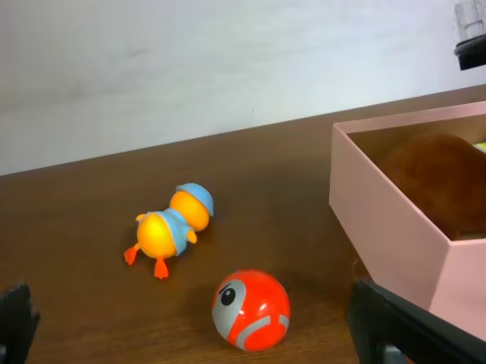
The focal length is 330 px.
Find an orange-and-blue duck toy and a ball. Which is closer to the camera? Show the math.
Orange-and-blue duck toy: pixel (167, 228), depth ≈ 33.5 cm
Ball: pixel (250, 309), depth ≈ 22.4 cm
Depths: 22.4 < 33.5
Answer: ball
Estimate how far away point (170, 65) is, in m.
0.563
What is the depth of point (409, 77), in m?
0.603
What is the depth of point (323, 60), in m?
0.577
